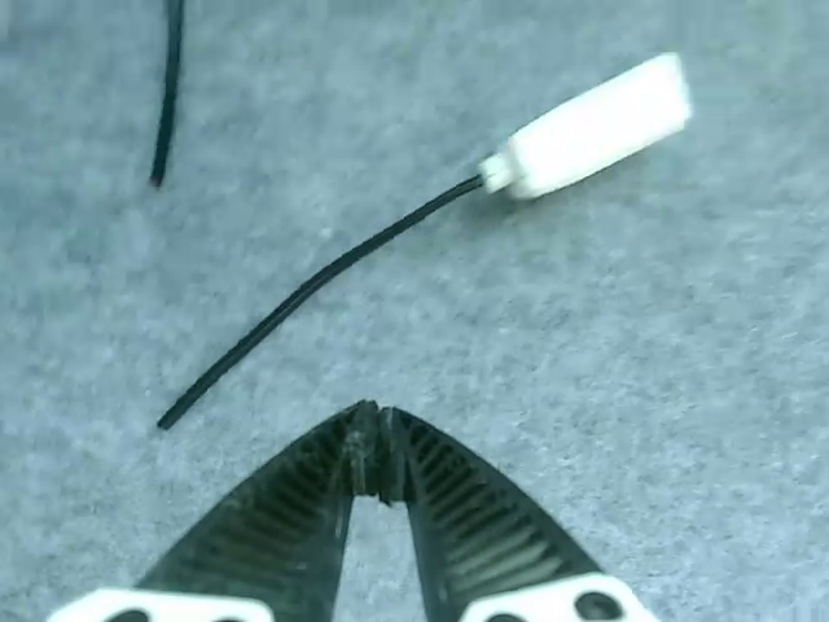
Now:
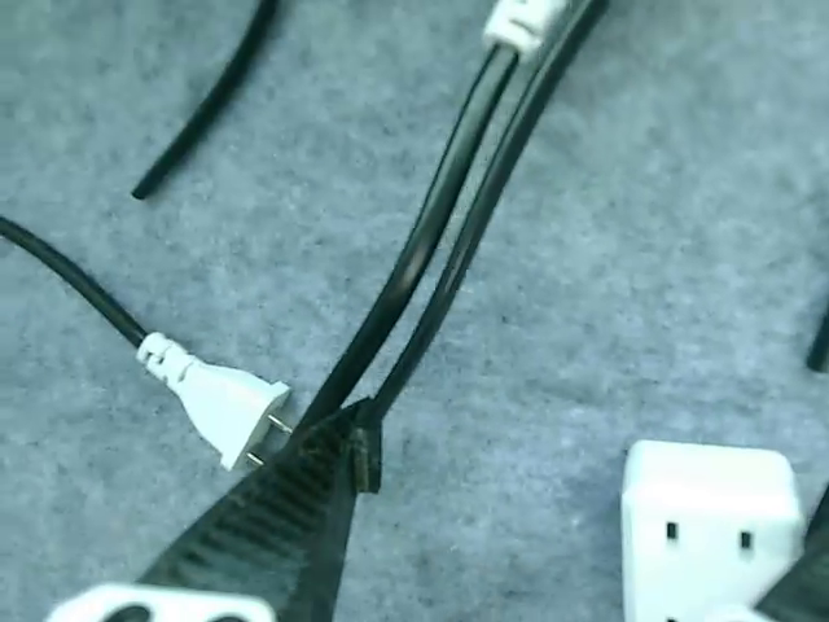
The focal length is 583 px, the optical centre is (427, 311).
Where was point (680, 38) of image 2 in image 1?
out of view
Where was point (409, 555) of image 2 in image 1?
out of view
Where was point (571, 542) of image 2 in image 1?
out of view
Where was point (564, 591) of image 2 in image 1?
out of view
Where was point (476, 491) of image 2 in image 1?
out of view
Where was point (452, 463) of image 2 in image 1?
out of view
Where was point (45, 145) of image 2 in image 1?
out of view
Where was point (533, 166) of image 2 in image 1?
out of view
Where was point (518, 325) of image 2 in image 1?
out of view
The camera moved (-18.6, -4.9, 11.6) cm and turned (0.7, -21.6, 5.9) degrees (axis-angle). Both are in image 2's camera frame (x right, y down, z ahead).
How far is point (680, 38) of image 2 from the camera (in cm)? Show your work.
Match in image 1: out of view, so can't triangulate
Depth by eye ≈ 11.3 cm
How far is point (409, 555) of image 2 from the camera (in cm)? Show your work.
Match in image 1: out of view, so can't triangulate
Depth by eye ≈ 14.7 cm
